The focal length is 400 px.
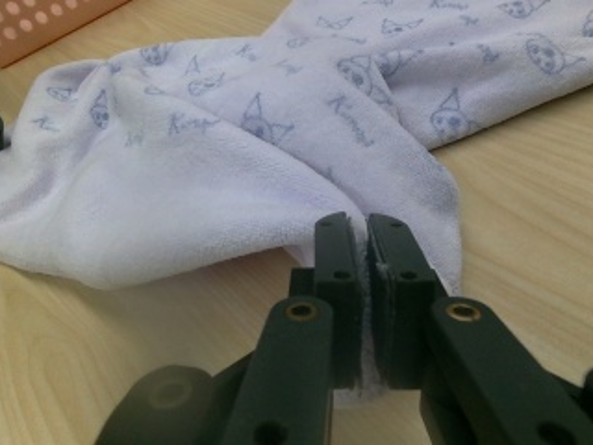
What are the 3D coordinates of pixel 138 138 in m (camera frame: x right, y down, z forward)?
(-0.073, -0.039, 0.191)

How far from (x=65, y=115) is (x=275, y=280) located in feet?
0.61

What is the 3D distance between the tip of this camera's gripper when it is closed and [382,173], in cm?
6.0

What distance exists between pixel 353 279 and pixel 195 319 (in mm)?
116

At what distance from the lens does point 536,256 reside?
0.510 feet

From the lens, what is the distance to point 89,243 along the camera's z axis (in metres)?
0.17

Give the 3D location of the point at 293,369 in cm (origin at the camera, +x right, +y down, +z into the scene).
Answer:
(0.0, 2.1, 5.6)

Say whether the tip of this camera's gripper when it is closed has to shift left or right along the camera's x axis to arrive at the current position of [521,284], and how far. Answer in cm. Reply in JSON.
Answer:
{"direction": "right", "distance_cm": 7.1}

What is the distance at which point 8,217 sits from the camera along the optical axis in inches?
8.98

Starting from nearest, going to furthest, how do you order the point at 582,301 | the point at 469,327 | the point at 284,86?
the point at 469,327 < the point at 582,301 < the point at 284,86

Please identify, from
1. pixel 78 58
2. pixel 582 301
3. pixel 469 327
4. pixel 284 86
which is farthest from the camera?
pixel 78 58

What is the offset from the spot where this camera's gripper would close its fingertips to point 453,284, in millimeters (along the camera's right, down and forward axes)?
(42, 17, 35)

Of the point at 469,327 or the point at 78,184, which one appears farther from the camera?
the point at 78,184

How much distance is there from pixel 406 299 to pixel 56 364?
0.17 meters

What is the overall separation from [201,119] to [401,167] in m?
0.09

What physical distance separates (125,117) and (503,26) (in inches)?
8.50

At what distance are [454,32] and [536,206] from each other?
0.393 feet

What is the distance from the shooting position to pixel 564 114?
197 millimetres

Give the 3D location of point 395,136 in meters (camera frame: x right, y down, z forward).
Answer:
(0.042, -0.036, 0.168)

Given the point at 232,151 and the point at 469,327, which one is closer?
the point at 469,327

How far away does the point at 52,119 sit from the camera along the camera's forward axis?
262mm

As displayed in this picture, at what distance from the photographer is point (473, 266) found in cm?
15.9

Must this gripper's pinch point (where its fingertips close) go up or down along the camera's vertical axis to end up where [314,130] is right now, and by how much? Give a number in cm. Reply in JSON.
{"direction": "up", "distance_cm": 4.6}

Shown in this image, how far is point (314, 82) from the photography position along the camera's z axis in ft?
0.60

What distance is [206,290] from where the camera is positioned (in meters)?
0.18

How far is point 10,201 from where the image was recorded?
9.08 inches

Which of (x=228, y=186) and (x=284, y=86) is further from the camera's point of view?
(x=284, y=86)
